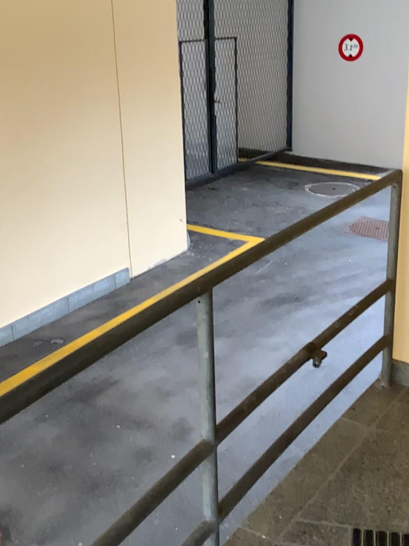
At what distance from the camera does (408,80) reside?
2.67 metres

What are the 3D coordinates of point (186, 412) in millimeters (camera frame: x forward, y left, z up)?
(4601, 115, -891)

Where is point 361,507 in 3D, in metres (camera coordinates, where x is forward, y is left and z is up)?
(2.35, -0.51, -0.76)

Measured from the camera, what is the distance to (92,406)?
186 inches

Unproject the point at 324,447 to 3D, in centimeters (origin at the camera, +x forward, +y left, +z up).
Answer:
(265, -44, -64)

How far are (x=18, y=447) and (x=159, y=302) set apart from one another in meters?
2.96

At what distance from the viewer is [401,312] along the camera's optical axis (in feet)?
9.90

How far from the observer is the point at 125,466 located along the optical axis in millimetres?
4041

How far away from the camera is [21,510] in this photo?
376 cm

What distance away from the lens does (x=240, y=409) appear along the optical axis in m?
2.00

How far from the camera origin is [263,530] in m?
2.28

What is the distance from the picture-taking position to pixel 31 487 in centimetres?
394

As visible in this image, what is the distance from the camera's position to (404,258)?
291cm
